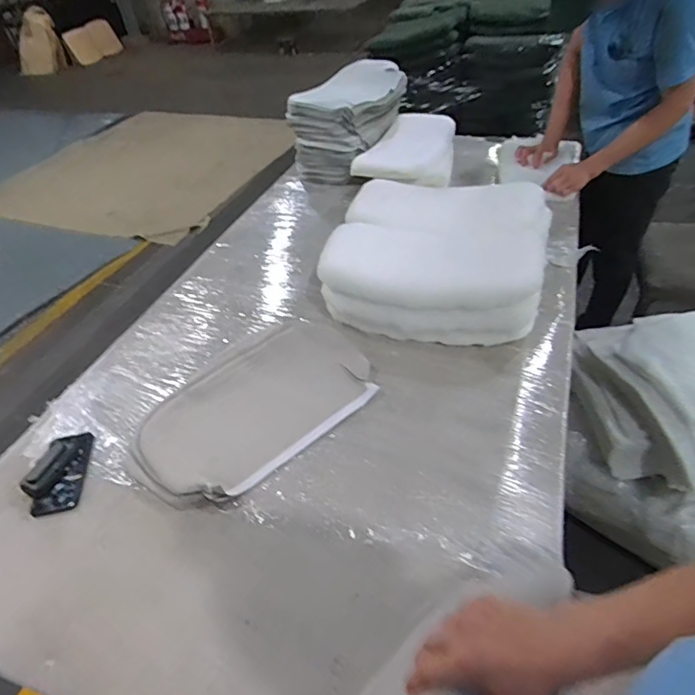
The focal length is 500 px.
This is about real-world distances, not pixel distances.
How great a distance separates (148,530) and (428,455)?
19.28 inches

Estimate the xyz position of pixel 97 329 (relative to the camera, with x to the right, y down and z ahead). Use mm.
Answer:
(-1167, -86, 2315)

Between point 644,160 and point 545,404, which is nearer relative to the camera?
point 545,404

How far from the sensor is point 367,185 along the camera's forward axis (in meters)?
1.306

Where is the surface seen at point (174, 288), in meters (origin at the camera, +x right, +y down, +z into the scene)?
(-0.485, -0.165, 1.385)

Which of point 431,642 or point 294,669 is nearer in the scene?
point 431,642

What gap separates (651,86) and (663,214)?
138.4 centimetres

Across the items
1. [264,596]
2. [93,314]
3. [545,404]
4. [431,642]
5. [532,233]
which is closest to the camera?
[431,642]

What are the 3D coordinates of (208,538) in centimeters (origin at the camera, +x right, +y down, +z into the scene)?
(-22.4, 30.8, 79.9)

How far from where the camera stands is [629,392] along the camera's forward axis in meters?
1.320

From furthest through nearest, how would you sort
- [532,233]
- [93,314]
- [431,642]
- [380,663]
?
[93,314] → [532,233] → [380,663] → [431,642]

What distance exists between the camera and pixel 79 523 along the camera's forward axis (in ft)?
2.754

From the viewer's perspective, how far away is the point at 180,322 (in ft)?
4.021

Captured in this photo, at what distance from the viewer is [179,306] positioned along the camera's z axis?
1269 mm

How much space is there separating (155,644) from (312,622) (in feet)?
0.722

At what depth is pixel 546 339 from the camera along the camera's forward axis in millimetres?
1067

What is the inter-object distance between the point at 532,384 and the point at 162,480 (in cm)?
71.5

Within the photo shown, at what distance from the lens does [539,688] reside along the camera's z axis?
42.4 cm

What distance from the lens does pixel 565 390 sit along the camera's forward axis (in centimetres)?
98.0

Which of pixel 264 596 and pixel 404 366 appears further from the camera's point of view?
pixel 404 366

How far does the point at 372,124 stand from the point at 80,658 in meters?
1.576

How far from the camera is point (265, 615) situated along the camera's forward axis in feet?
2.335

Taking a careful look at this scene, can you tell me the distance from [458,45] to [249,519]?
235.9 centimetres
